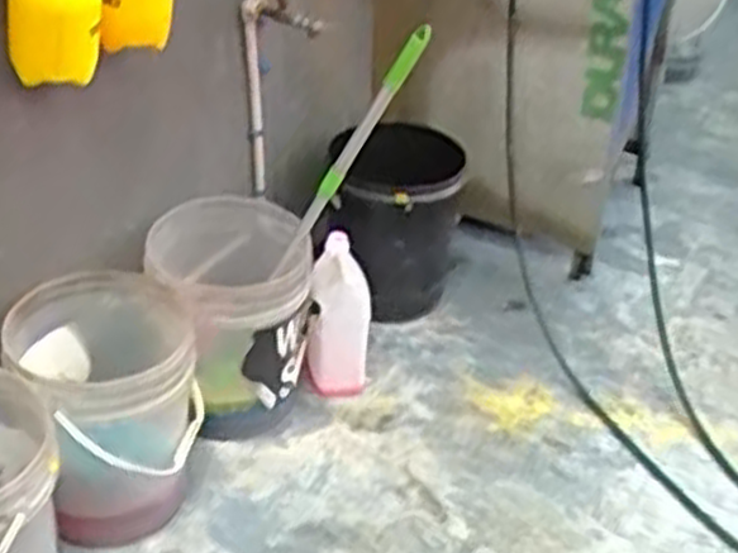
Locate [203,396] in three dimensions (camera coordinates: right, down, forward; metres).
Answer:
(-0.308, 0.223, 1.879)

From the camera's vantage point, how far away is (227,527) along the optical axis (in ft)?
6.20

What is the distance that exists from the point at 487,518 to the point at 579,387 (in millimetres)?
362

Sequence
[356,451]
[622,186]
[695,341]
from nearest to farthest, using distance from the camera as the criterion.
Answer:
[356,451], [695,341], [622,186]

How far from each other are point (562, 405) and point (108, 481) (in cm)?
96.4

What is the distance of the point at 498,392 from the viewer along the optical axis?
216.7 cm

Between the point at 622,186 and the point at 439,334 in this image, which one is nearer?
the point at 439,334

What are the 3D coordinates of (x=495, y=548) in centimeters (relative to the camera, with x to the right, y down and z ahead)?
(23.1, 49.8, 190.1)

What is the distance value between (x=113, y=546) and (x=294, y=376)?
471 mm

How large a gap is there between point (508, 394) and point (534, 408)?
0.07 m

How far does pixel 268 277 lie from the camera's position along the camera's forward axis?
195.1 cm

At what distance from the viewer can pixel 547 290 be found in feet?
8.50

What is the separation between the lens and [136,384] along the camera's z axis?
1.57 m

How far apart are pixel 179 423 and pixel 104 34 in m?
0.68

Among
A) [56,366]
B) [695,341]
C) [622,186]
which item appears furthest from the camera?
[622,186]

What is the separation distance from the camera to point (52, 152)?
5.538ft

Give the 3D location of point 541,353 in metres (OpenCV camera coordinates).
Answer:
(0.375, 0.167, 2.243)

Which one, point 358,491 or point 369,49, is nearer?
point 358,491

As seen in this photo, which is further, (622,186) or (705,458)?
(622,186)

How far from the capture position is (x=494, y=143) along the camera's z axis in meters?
2.23

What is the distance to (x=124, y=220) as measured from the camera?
1.81 meters

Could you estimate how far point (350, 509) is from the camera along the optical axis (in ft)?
6.21

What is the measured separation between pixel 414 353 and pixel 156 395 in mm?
808
